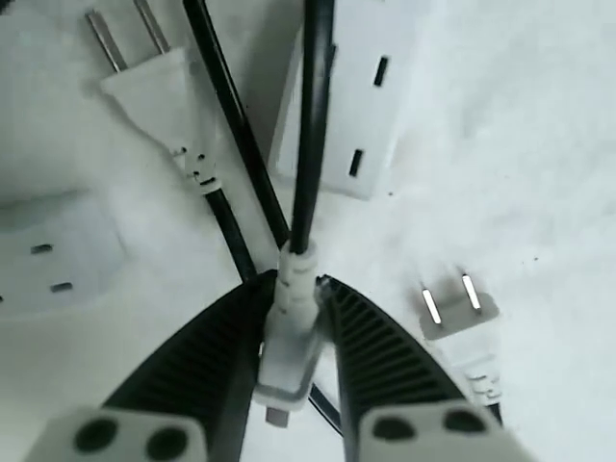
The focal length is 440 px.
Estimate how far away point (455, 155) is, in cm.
12.7
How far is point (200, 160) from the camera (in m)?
0.125
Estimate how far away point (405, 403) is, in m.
0.085
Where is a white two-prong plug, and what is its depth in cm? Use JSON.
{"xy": [155, 91], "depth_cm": 11.9}
